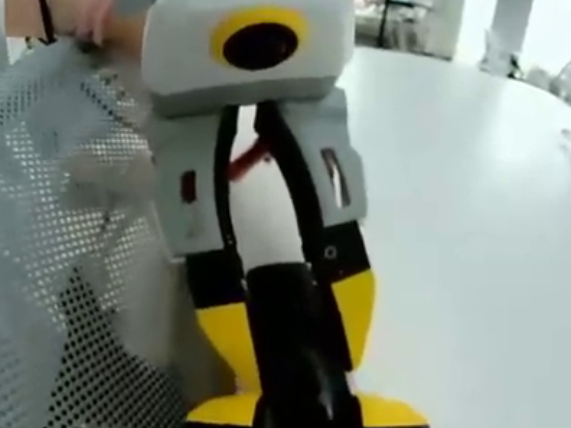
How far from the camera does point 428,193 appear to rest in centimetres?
23.5

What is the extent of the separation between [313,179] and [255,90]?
0.043 m

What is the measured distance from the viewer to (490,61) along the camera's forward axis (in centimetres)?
221.5

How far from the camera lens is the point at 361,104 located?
370 mm

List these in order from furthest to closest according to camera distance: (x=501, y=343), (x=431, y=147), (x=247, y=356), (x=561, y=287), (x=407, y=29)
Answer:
(x=407, y=29)
(x=431, y=147)
(x=561, y=287)
(x=501, y=343)
(x=247, y=356)

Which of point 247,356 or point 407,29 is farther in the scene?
point 407,29

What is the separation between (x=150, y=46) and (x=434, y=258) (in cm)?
19.4

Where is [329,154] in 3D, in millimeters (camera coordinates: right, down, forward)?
(18, -25, 126)

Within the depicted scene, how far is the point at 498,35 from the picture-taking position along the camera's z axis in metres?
2.070

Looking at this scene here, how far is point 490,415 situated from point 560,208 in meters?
0.261

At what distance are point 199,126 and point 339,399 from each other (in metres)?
0.120

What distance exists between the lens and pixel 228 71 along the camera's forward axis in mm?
92

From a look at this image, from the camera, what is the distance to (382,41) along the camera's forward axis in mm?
1769

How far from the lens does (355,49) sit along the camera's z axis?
2.138 ft

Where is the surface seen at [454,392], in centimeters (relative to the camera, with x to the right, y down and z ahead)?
(8.6, 9.0, 11.8)

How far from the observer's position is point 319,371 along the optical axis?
10.7cm

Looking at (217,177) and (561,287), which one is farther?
(561,287)

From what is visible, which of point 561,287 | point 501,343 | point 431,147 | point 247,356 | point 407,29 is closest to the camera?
point 247,356

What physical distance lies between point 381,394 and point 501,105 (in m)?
0.588

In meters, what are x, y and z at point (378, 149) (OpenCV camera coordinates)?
(0.090, -0.065, 0.284)

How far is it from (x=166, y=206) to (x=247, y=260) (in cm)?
7.6

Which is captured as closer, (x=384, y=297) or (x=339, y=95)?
(x=339, y=95)

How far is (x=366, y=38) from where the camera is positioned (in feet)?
6.147
